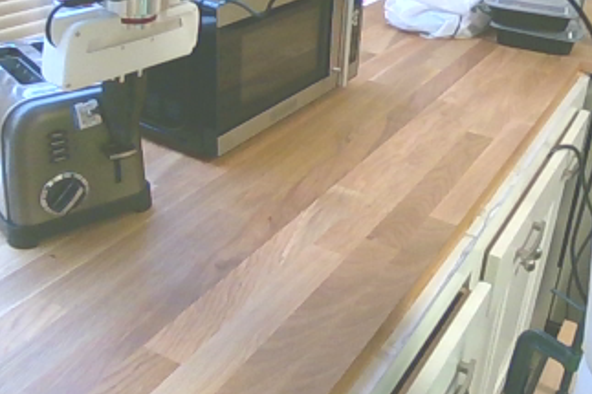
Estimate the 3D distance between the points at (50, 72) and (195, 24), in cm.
19.1
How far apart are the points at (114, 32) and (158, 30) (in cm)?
6.6
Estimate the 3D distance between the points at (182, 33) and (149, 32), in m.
0.053
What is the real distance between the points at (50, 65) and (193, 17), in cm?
18.7
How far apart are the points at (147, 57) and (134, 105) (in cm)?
6.3
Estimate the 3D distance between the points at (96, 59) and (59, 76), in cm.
4.4
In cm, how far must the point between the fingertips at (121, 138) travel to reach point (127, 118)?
3.5
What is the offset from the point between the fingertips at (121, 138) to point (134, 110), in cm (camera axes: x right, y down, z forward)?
2.1, -3.3, -1.5
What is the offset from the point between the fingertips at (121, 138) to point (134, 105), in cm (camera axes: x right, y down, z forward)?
2.2, -3.9, -1.9
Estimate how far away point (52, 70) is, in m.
0.750
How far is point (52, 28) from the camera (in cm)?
72.9
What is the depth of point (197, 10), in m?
0.879
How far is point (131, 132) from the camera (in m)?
0.879
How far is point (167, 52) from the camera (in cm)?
87.1
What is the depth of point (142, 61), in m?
0.838
